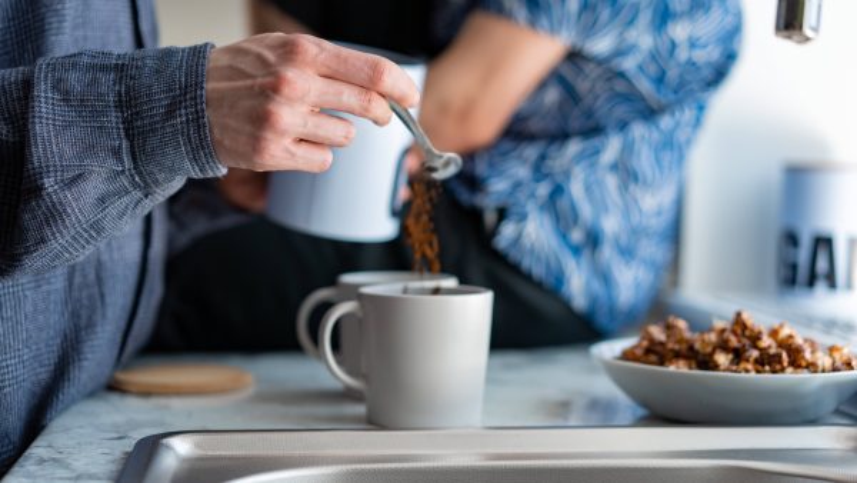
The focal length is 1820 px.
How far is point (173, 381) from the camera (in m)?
1.377
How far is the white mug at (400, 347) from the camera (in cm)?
122.0
